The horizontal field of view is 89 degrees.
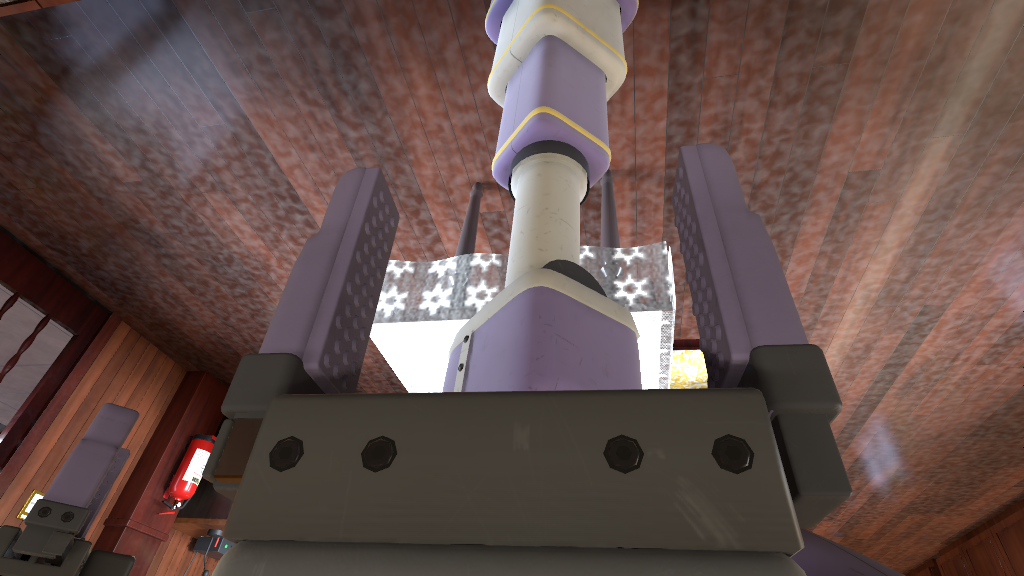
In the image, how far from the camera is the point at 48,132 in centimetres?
212.9

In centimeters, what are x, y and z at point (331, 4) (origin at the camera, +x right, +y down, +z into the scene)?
(-56.4, -88.6, 164.0)

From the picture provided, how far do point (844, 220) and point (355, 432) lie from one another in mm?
2493

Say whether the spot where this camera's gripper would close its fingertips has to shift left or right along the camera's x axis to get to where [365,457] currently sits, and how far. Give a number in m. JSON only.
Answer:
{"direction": "left", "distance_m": 0.023}

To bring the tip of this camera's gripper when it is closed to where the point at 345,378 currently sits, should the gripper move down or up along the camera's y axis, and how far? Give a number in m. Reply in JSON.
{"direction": "down", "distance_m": 0.043}

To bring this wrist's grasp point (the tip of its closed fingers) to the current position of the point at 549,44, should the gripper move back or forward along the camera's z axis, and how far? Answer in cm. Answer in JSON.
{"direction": "forward", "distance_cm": 74.0}

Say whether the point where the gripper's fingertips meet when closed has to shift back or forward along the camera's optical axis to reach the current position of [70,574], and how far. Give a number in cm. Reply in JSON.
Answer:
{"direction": "forward", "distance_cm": 12.7}

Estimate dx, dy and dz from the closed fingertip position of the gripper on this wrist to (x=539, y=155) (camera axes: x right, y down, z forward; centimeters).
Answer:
(3.5, -16.0, 60.7)

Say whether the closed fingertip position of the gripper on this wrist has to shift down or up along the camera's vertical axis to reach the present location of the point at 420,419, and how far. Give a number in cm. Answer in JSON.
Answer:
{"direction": "down", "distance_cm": 4.3}

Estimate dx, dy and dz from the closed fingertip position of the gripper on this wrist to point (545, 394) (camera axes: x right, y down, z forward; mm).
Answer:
(1, 40, -56)

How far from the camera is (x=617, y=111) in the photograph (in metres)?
1.841

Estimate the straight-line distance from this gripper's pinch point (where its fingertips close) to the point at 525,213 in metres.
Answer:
0.561

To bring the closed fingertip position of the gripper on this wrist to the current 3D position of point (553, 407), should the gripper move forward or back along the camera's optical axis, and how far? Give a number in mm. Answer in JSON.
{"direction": "back", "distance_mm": 58}

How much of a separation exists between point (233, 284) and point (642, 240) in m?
2.148

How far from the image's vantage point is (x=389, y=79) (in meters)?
1.820

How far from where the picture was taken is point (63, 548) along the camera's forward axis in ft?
0.817

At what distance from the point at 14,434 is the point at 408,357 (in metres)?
2.353

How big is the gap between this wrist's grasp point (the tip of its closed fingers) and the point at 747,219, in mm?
51

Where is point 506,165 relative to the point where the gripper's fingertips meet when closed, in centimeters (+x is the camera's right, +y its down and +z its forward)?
(-1.2, -15.9, 66.1)

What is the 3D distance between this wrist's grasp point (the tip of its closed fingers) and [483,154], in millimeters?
1969
